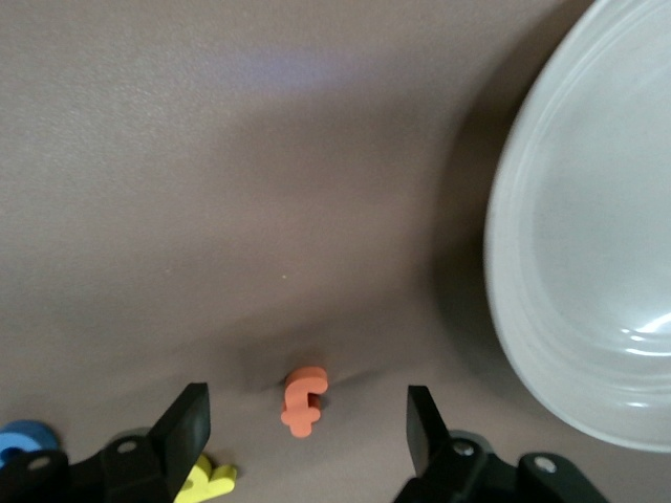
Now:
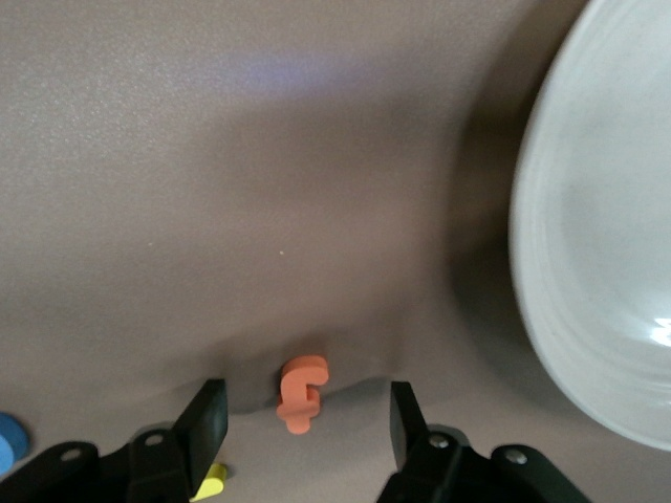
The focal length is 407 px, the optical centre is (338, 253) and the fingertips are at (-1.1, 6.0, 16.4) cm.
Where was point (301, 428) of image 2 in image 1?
[304, 432]
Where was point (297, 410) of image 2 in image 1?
[300, 416]
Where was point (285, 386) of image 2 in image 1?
[289, 394]
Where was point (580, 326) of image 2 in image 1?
[552, 335]
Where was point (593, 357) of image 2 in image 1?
[565, 364]
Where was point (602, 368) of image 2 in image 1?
[574, 374]
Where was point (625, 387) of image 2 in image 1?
[593, 390]
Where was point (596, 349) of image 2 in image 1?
[567, 356]
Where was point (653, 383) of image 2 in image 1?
[622, 386]
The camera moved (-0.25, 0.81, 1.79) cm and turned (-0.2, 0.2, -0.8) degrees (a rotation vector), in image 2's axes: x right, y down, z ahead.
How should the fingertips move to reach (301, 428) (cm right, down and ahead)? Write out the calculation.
In image 1: (304, 432)
Lens distortion: small
Without the rotation = (304, 432) rotated by (0.2, -0.2, 0.8) degrees = (300, 430)
Parallax in y = 430 - 428 = 2 px, too small to triangulate
Depth ≈ 15.5 cm
Right of the camera = (x - centre x) × depth / focal length = (301 - 338) × 15.5 / 407 = -1.4 cm
Down from the camera = (y - centre y) × depth / focal length = (428 - 253) × 15.5 / 407 = 6.7 cm
From the fingertips = (right, down, depth) - fingertips = (-1.4, 6.7, 15.5) - (-1.1, 6.0, 16.4) = (-0.3, 0.7, -0.9) cm
Between the fingers? yes
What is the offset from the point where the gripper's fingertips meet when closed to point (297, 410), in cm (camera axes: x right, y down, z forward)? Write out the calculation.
In image 1: (300, 416)
Lens distortion: small
Without the rotation = (300, 416) rotated by (0.2, -0.2, 0.8) degrees = (296, 414)
Parallax in y = 414 - 410 = 4 px, too small to triangulate
Depth ≈ 15.3 cm
Right of the camera = (x - centre x) × depth / focal length = (297 - 338) × 15.3 / 407 = -1.5 cm
Down from the camera = (y - centre y) × depth / focal length = (410 - 253) × 15.3 / 407 = 5.9 cm
From the fingertips = (right, down, depth) - fingertips = (-1.5, 5.9, 15.3) - (-1.1, 6.0, 16.4) = (-0.4, -0.1, -1.1) cm
Between the fingers? yes
